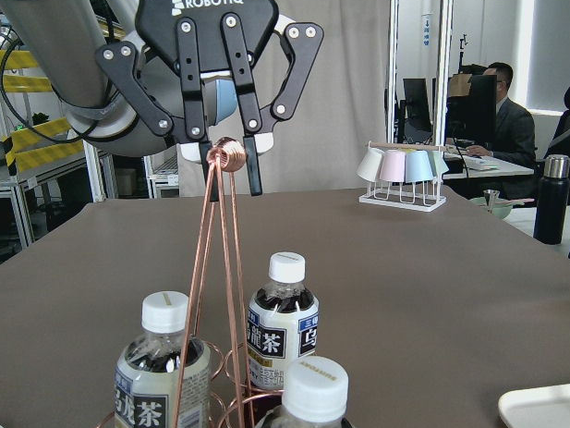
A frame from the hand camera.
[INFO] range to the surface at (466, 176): 82.2 inches
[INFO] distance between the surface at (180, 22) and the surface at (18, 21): 8.8 inches
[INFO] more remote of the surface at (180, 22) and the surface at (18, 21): The surface at (18, 21)
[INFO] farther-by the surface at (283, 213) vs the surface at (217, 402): 29.0 inches
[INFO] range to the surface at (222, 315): 27.5 inches
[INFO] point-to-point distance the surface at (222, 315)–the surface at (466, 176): 68.7 inches
